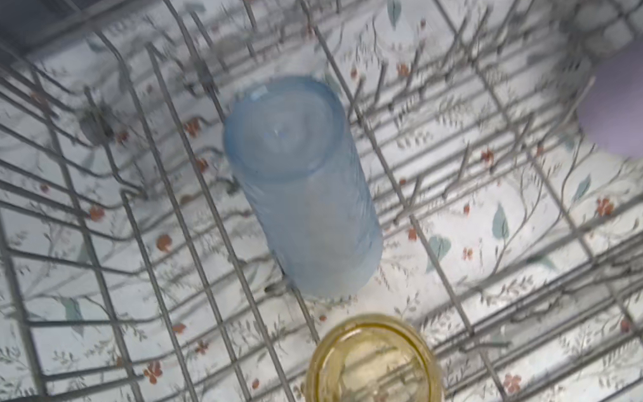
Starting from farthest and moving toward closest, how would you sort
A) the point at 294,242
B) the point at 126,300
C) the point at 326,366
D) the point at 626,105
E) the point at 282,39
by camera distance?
the point at 282,39 > the point at 126,300 > the point at 626,105 > the point at 294,242 > the point at 326,366

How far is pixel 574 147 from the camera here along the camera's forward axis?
0.373 metres

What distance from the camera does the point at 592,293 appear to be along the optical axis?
13.41 inches

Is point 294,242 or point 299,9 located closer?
point 294,242

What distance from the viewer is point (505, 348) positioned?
34.0 cm

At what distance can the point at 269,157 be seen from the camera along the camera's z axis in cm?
21.6

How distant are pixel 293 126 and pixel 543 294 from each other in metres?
0.260

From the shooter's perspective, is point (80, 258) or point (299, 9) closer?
point (80, 258)

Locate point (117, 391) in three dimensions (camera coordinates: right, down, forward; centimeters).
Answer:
(-17.5, 15.4, 37.6)

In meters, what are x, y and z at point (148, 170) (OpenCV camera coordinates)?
(-0.166, -0.027, 0.424)

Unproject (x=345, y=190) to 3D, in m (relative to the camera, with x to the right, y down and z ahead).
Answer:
(0.014, -0.005, 0.237)

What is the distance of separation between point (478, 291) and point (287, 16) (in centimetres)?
31.3

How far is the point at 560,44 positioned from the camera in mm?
399

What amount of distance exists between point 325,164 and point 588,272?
0.267 metres

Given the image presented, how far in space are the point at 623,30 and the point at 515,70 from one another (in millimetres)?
111

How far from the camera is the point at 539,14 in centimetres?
41.0

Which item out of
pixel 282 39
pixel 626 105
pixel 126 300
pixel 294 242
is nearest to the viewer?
pixel 294 242

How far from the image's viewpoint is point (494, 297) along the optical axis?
1.150ft

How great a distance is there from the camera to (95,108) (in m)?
0.397

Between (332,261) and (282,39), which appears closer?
(332,261)

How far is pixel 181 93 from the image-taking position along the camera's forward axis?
0.439 meters

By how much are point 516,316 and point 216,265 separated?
26.3 centimetres

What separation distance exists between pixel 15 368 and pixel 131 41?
312mm
